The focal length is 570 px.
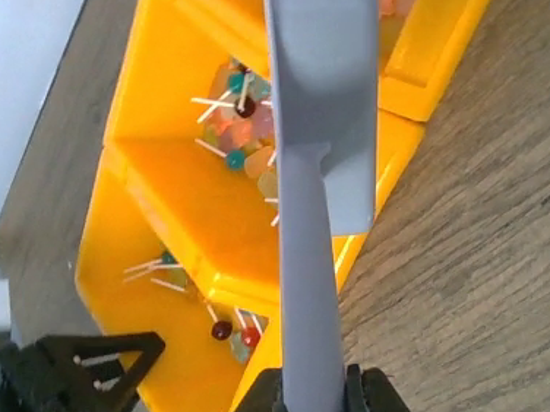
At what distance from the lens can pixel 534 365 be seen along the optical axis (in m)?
0.258

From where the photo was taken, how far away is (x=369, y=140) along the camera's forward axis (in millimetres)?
140

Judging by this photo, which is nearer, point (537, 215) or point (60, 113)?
point (537, 215)

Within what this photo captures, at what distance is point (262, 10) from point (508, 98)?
0.125 m

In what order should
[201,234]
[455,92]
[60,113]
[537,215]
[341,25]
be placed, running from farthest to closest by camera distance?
[60,113] → [201,234] → [455,92] → [537,215] → [341,25]

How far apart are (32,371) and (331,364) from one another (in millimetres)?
291

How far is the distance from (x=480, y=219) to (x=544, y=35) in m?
0.089

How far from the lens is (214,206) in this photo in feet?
1.161

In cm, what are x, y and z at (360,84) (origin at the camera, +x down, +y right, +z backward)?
(-2.8, 2.0, -12.9)

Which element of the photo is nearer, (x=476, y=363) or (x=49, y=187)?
(x=476, y=363)

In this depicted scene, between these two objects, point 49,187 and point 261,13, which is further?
point 49,187

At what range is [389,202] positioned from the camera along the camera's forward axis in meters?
0.312

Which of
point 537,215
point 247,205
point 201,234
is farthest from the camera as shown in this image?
point 247,205

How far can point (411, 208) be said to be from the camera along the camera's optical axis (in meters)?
0.301

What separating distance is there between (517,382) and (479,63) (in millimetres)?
153

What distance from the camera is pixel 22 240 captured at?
75.3 cm

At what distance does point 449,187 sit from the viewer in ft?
0.927

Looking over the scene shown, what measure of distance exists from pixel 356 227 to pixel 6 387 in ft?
0.864

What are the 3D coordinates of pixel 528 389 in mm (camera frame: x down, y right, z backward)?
(87, 120, -262)

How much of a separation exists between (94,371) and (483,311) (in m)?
0.258

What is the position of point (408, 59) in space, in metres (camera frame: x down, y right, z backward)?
(-0.065, 0.059, -0.246)

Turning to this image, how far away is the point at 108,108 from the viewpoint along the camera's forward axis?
542 millimetres

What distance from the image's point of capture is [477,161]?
10.63 inches
